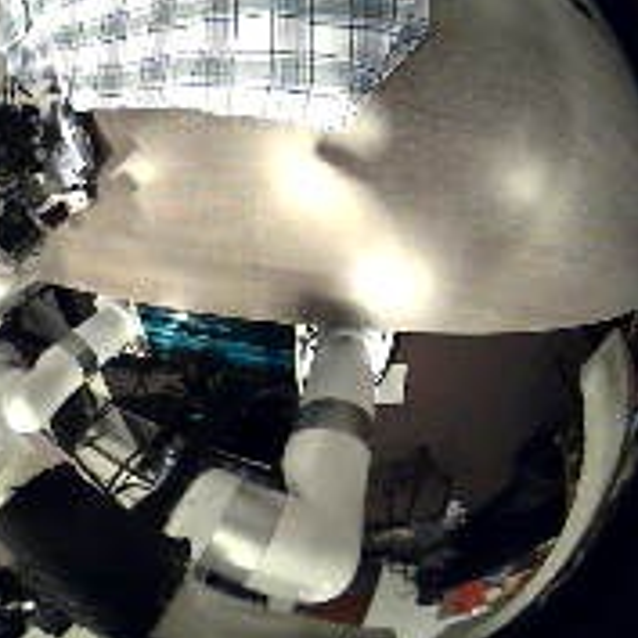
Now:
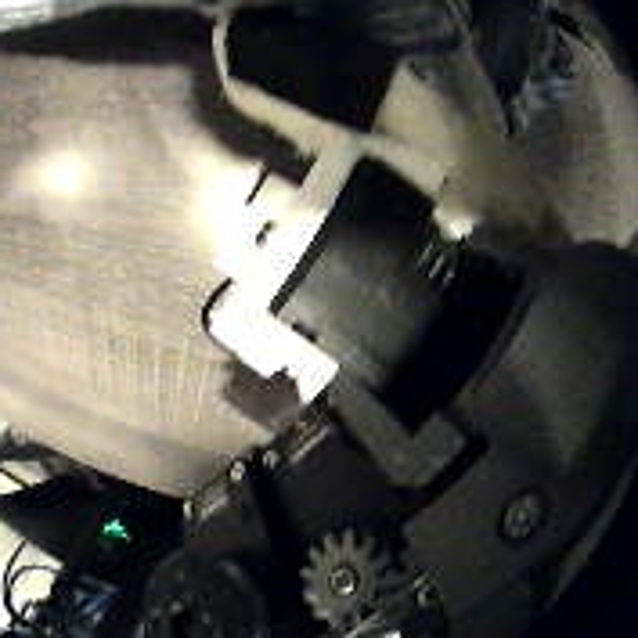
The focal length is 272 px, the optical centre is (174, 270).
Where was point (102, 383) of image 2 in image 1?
[203, 231]
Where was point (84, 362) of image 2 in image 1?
[195, 221]
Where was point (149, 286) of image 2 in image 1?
[218, 178]
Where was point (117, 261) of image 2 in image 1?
[206, 171]
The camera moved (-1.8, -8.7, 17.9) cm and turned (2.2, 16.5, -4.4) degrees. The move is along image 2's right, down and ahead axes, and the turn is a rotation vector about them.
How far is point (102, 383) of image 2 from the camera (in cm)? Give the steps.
In image 1: (203, 231)
Lens distortion: too large to triangulate
Depth ≈ 12.2 cm
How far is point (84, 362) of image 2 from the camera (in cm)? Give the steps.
In image 1: (195, 221)
Lens distortion: small
Without the rotation = (195, 221) rotated by (-2.2, -16.5, 4.4) degrees = (119, 230)
Shift in y = 230 - 362 = -132 px
Pixels from centre = 230 - 270 = -40 px
Depth = (focal length · move down - pixels from centre · move ahead) / shift = (272 · (-8.7) - (-40) · 17.9) / (-132) = (-2366.4 - (-716)) / (-132) = -1650.4 / (-132) = 12.5 cm
